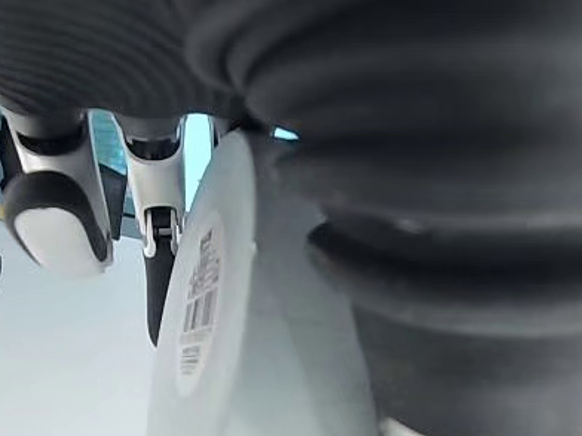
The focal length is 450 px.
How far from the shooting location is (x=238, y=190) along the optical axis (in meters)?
0.080

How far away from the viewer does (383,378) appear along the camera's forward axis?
65 mm

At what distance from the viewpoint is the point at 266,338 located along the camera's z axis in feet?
0.225

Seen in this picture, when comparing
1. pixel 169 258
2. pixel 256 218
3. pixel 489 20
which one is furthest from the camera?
pixel 169 258

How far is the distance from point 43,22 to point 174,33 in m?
0.019

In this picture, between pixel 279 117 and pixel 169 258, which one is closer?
pixel 279 117

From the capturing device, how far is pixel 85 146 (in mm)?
115

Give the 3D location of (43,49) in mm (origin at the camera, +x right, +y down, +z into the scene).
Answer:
(-38, -26, 70)

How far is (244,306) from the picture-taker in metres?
0.070

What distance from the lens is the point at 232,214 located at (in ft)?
0.265

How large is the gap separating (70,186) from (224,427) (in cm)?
8.1

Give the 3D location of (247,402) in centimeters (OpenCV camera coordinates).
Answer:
(-0.7, 2.9, 6.8)

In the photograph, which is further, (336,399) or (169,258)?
(169,258)

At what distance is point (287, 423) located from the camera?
6.9 centimetres

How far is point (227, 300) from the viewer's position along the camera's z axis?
0.076m

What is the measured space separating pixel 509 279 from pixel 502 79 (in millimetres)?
22

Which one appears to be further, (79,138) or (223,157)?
(79,138)

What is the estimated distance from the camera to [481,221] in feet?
0.172

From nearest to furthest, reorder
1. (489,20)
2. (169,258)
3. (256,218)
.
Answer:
(489,20)
(256,218)
(169,258)

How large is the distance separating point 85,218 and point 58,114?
0.031 metres

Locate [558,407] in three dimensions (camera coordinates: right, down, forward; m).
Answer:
(0.033, 0.024, 0.057)

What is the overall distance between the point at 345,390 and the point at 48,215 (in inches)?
3.43
